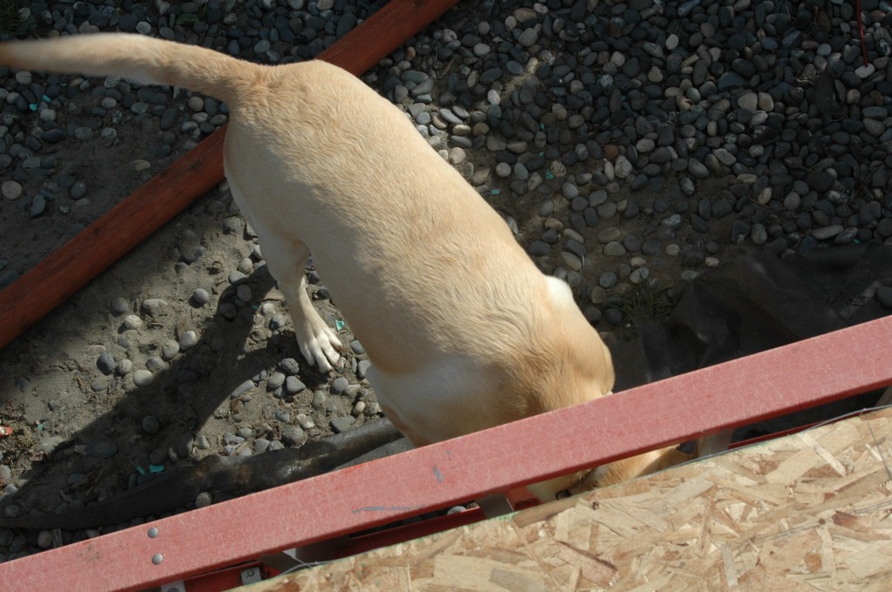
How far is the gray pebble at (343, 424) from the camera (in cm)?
329.1
